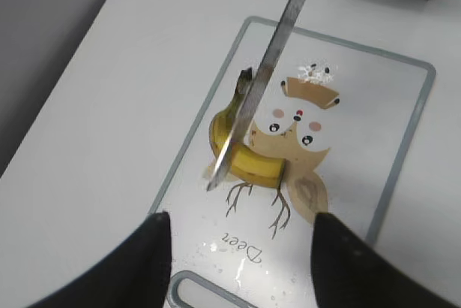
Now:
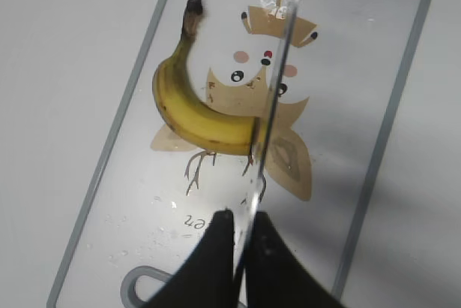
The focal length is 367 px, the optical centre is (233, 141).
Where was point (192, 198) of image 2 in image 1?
[230, 220]
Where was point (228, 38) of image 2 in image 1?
[269, 99]
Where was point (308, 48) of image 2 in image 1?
[331, 110]
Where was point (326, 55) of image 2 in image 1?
[345, 117]
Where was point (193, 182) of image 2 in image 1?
[232, 207]
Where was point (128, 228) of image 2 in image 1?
[178, 239]
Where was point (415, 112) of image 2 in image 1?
[418, 167]
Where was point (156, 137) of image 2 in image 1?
[207, 169]
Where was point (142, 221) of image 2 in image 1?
[189, 234]
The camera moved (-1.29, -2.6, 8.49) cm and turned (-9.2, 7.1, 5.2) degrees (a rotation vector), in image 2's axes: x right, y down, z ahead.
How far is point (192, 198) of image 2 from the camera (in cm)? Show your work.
Match in image 1: (230, 220)
Lens distortion: small
Corrected for the turn = (230, 220) rotated by (9.2, -7.1, -5.2) degrees = (189, 162)
Parallax in y = 162 − 198 = -36 px
Pixels from centre = 162 − 141 = 21 px
Depth = (focal length × move down − pixels from centre × move ahead) / parallax = (367 × (-2.6) − 21 × 8.49) / (-36) = (-954.2 − 178.29) / (-36) = -1132.49 / (-36) = 31.5 cm
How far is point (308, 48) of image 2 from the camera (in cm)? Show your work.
Match in image 1: (331, 110)
Lens distortion: small
Corrected for the turn = (331, 110) rotated by (9.2, -7.1, -5.2) degrees = (280, 44)
Parallax in x = 280 − 308 = -28 px
Pixels from centre = 280 − 233 = 47 px
Depth = (focal length × move right − pixels from centre × move ahead) / parallax = (367 × (-1.29) − 47 × 8.49) / (-28) = (-473.43 − 399.03) / (-28) = -872.46 / (-28) = 31.2 cm
